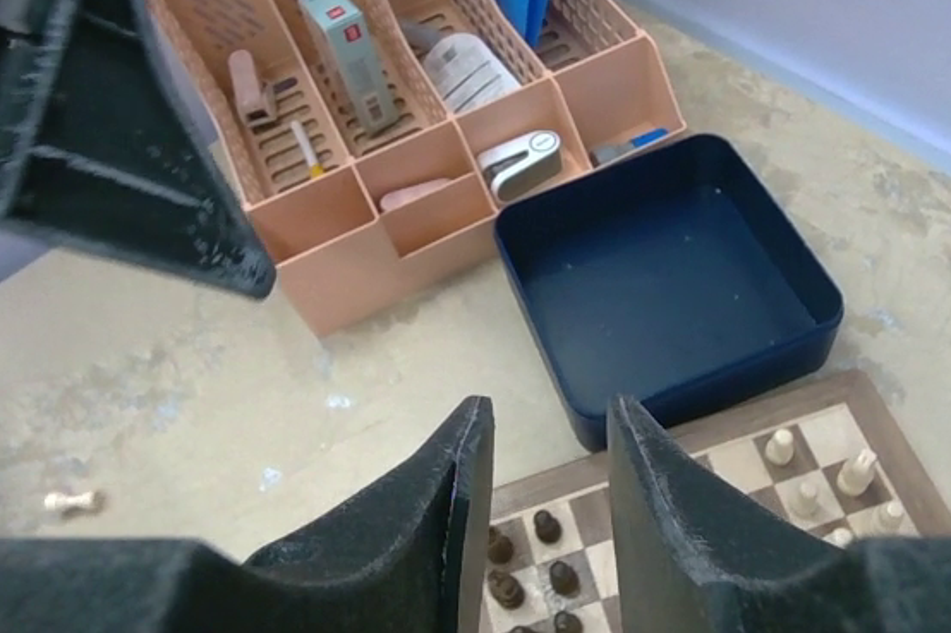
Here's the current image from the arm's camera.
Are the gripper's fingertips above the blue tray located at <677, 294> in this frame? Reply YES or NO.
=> NO
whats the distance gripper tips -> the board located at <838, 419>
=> ~0.354 metres
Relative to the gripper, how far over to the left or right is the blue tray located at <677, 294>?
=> 0.090 metres to the right
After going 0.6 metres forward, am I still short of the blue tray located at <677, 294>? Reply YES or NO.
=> NO
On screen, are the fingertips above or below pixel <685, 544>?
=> above
